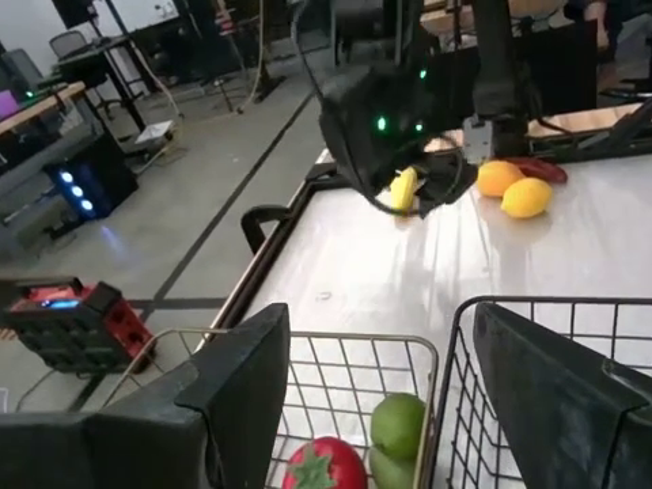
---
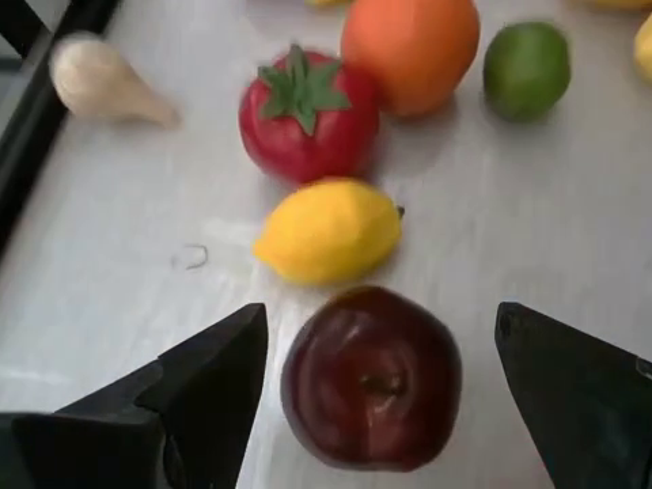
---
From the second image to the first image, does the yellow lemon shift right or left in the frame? right
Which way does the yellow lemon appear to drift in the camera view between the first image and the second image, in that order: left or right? left
